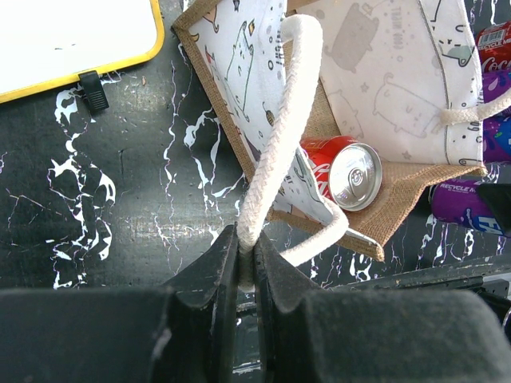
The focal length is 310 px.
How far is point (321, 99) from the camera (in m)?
0.353
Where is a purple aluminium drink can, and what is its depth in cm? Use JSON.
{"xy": [496, 127], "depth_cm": 41.2}
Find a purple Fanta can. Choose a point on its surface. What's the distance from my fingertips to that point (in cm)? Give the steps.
Where the fingertips would meet: pixel (245, 233), depth ≈ 14.9 cm
Purple Fanta can: pixel (457, 203), depth ≈ 41.6 cm
Forward = object depth - fingertip depth = 41.6 - 14.9 = 26.7 cm
Right of the fingertips ≈ 28.1 cm
Down from the fingertips ≈ -0.5 cm
Total distance = √(forward² + right² + down²) = √(26.7² + 28.1² + (-0.5)²) = 38.8 cm
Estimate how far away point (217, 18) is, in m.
0.218
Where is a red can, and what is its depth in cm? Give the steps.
Position in the image: (345, 163)
Edges: (334, 137), (363, 208)
Size in the image = √((363 - 334)² + (208 - 137)²) = 77 px
Actual size ≈ 5.9 cm
Distance = focal length × actual size / size in the image = 310 × 5.9 / 77 = 23.8 cm
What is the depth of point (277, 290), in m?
0.073
